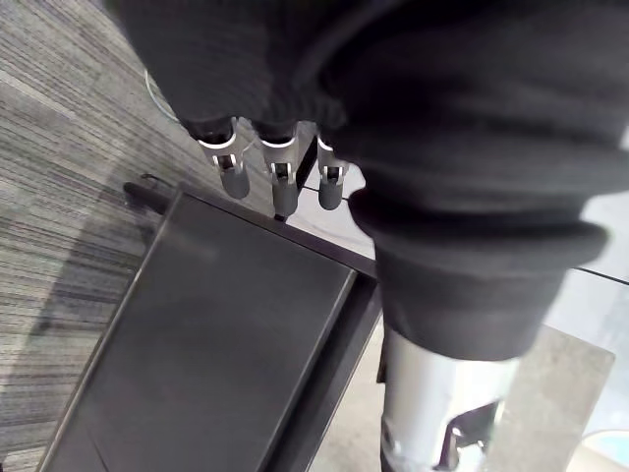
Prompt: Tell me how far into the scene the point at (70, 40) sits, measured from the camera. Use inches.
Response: 18.2 in

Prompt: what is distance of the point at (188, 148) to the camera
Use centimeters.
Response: 66.3 cm

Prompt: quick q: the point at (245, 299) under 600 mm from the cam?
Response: Yes

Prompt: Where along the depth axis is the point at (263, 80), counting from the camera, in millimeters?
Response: 68 mm

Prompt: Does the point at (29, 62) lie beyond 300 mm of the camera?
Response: Yes

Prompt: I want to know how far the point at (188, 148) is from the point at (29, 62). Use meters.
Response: 0.274 m

